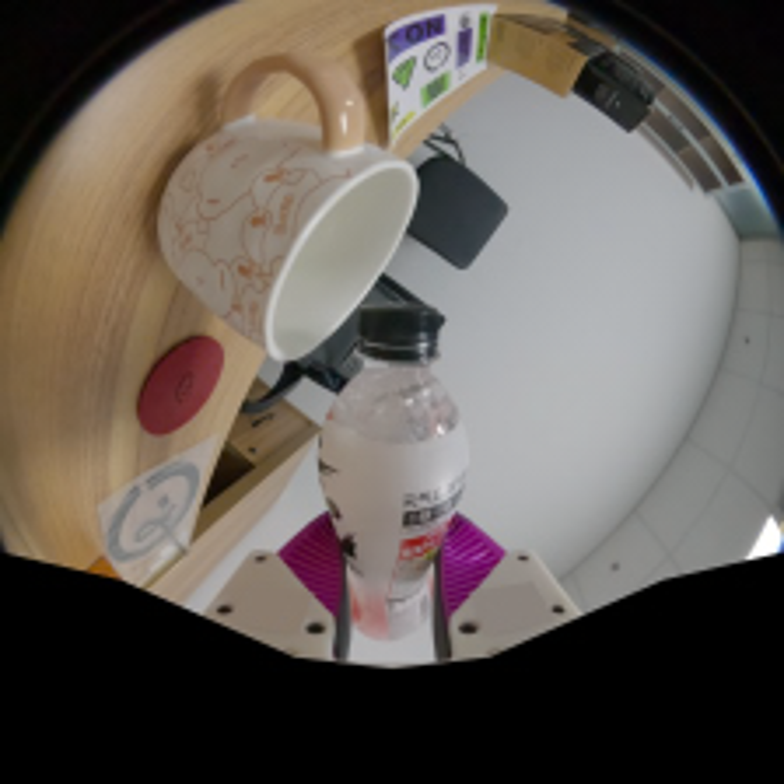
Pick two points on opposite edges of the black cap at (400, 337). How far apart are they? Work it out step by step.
True size: about 1.8 cm
Endpoints: (400, 302), (400, 362)
Apparent size = 362 - 302 = 60 px
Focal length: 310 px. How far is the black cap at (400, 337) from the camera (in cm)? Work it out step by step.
Distance = focal length * true size / apparent size = 310 * 1.8 / 60 = 9.3 cm
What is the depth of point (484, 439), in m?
1.44
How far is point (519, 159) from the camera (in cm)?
110.5
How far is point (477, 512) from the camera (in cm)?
152.7
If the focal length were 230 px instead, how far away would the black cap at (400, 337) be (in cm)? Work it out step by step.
Distance = focal length * true size / apparent size = 230 * 1.8 / 60 = 6.9 cm
